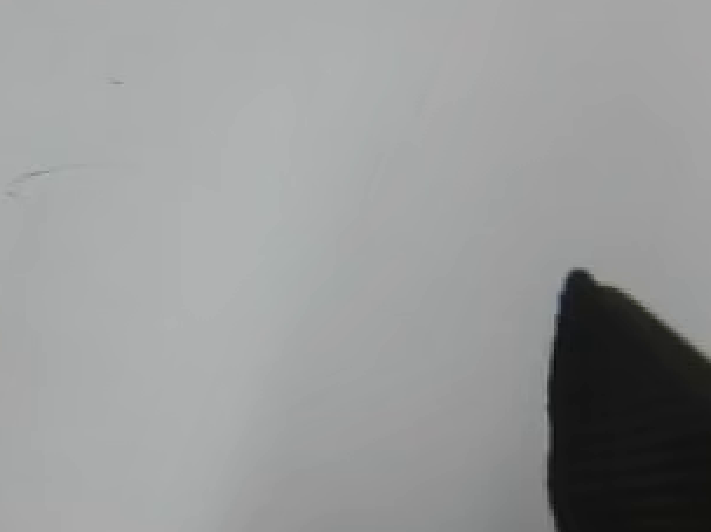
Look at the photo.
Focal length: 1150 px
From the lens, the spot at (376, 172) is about 15.7 inches away.
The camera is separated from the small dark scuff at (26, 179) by 15.3 inches.
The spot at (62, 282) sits 14.6 inches from the camera.
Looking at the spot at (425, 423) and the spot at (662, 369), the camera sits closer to the spot at (662, 369).
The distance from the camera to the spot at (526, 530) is 13.7 inches.
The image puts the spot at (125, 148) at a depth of 15.6 inches.
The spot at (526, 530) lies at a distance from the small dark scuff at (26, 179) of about 7.7 inches.
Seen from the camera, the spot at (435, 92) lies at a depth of 16.4 inches.
